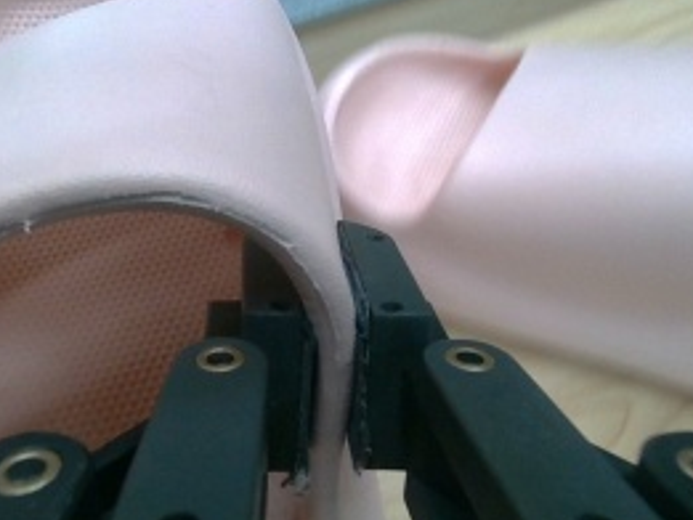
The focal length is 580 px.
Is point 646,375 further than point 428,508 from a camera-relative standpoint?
Yes

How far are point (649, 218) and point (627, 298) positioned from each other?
25mm

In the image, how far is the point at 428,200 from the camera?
0.553ft

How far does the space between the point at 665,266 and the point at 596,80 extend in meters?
0.053

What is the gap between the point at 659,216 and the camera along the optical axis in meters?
0.151

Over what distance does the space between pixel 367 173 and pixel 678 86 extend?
0.268ft

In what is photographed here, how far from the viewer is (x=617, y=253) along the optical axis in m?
0.158

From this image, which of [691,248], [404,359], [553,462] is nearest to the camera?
[553,462]

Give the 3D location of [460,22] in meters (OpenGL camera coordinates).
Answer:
(0.051, 0.109, -0.276)

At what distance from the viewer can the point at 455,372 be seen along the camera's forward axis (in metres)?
0.074

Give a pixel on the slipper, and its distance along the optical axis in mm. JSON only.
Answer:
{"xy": [110, 110], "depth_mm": 87}

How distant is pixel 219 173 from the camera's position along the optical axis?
0.080 meters

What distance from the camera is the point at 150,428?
6.1cm

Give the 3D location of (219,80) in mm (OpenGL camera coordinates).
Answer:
(-23, 31, -100)

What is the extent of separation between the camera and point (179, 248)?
139mm

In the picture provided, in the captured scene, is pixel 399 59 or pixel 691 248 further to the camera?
pixel 399 59

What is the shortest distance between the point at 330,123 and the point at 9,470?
0.140 metres

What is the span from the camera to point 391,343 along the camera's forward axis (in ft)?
0.274
